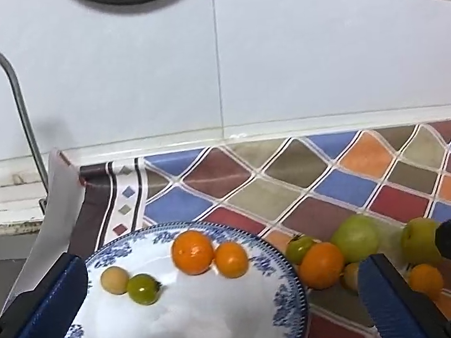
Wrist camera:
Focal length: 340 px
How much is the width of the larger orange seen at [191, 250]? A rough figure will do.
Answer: Roughly 4 centimeters.
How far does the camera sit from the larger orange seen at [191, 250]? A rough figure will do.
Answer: Roughly 30 centimeters.
